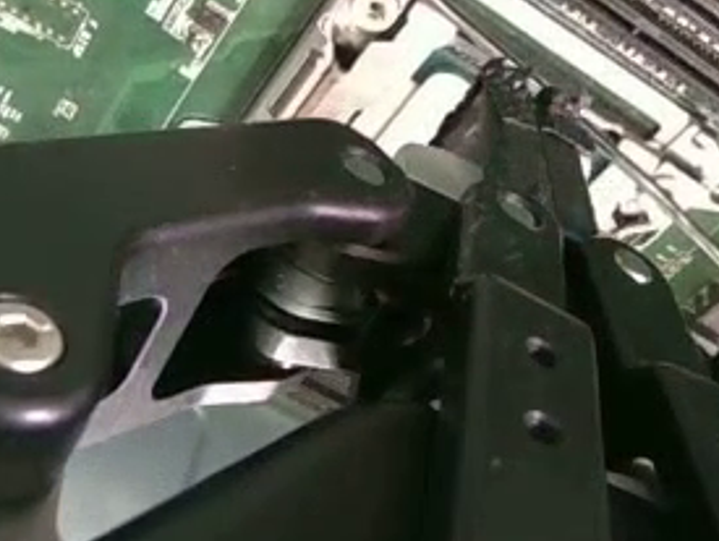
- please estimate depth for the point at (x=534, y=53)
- Looking through the camera, the point at (x=534, y=53) is about 0.192 m away.
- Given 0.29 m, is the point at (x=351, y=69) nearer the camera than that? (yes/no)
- Yes.
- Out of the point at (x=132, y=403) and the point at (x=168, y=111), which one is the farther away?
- Ranking the point at (x=132, y=403) and the point at (x=168, y=111) by depth, the farther comes out as the point at (x=168, y=111).
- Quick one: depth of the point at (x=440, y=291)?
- The z-distance from the camera to the point at (x=440, y=291) is 0.109 m.
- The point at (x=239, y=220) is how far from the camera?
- The z-distance from the camera to the point at (x=239, y=220) is 0.095 m.
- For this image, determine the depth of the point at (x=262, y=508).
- The distance from the camera to the point at (x=262, y=508) is 0.074 m.
